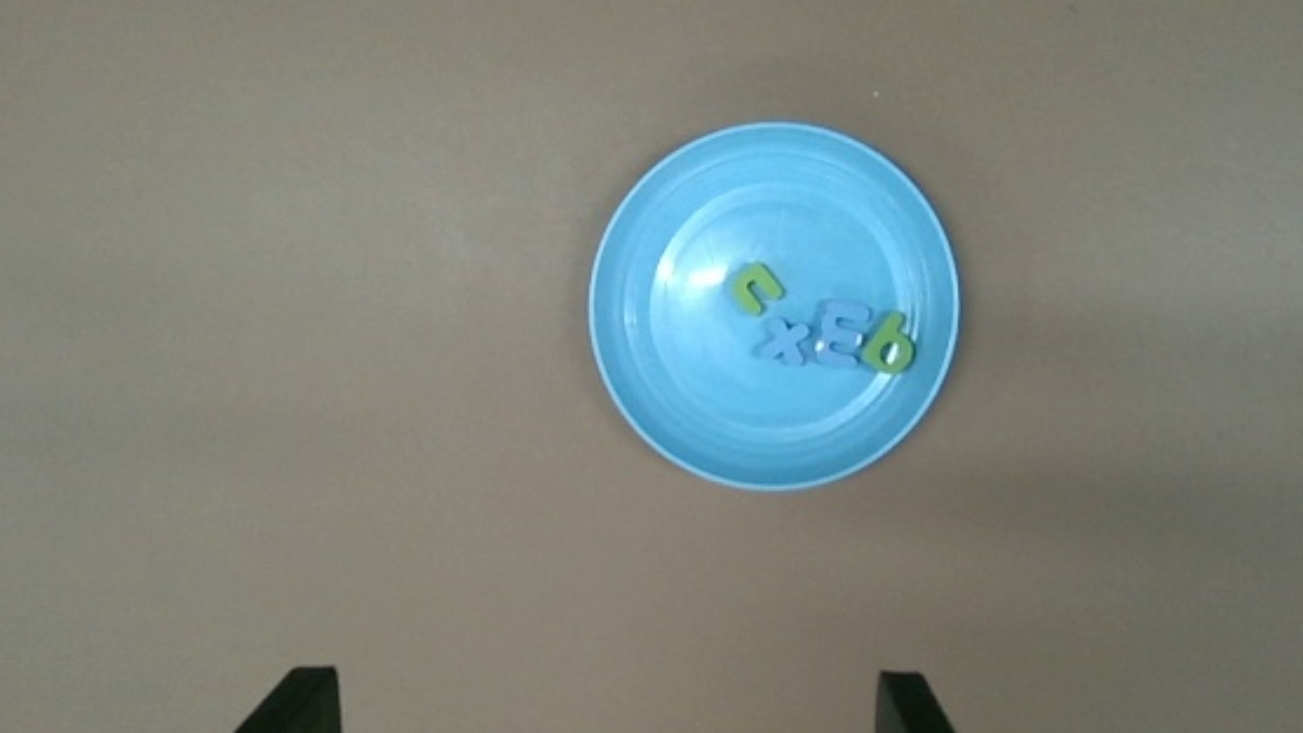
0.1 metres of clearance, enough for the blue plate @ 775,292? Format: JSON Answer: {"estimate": false}
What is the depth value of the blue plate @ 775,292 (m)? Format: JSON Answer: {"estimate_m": 0.506}
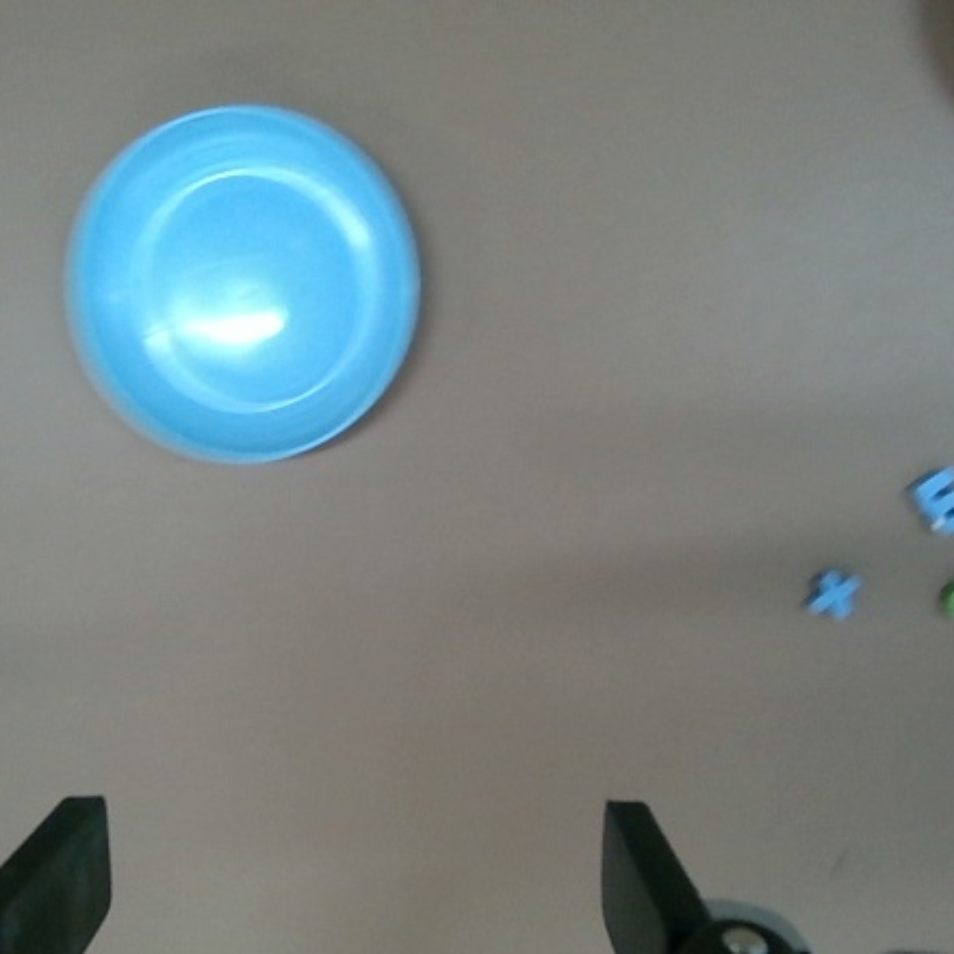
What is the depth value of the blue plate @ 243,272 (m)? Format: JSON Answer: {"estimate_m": 0.499}
